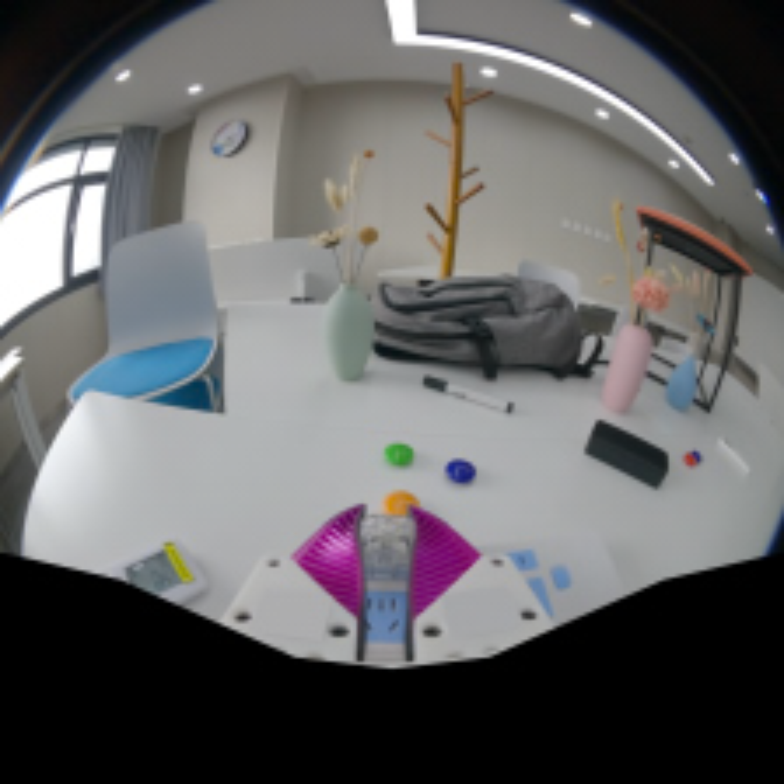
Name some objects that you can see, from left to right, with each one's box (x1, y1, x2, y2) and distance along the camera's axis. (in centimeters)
- blue and white chair: [66, 224, 217, 410], 69.4 cm
- green vase: [326, 284, 374, 382], 42.4 cm
- gray backpack: [374, 276, 602, 378], 49.9 cm
- green ball: [385, 444, 413, 466], 31.1 cm
- orange ball: [385, 490, 420, 514], 24.8 cm
- blue ball: [444, 458, 476, 483], 29.2 cm
- blue and white chair: [518, 262, 581, 308], 134.9 cm
- black rectangular case: [584, 420, 668, 486], 30.7 cm
- pink vase: [602, 326, 651, 413], 40.2 cm

